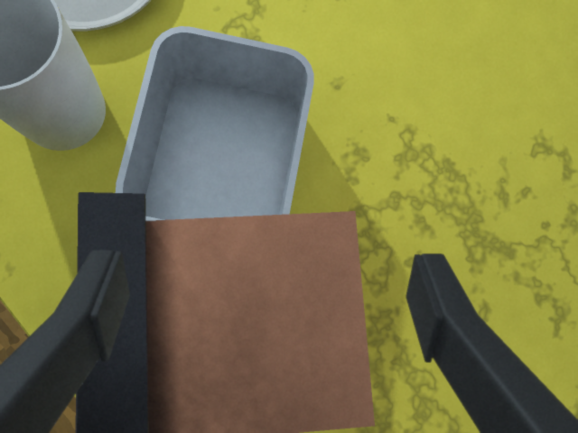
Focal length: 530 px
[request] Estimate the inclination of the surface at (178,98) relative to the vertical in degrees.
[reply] approximately 90°
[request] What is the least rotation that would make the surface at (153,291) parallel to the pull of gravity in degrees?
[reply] approximately 90°
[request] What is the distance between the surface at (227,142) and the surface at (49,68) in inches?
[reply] approximately 6.7 inches
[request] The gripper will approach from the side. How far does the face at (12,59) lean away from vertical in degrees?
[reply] approximately 3°
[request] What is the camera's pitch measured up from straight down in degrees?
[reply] approximately 12°
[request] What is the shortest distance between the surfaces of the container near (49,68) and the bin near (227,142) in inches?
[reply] approximately 1.7 inches
